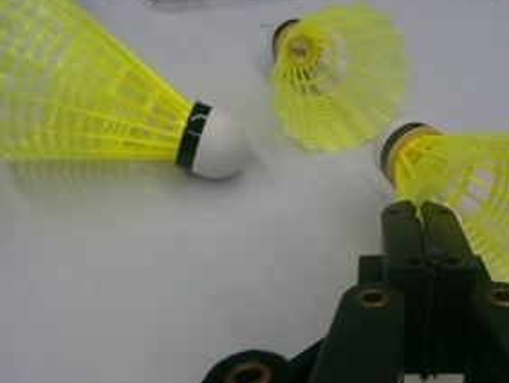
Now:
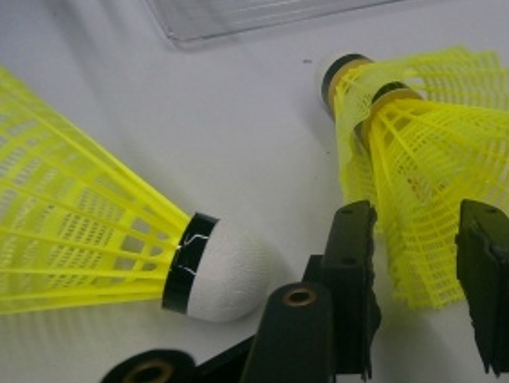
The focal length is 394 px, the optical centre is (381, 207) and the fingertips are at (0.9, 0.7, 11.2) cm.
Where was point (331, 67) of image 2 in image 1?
[278, 28]
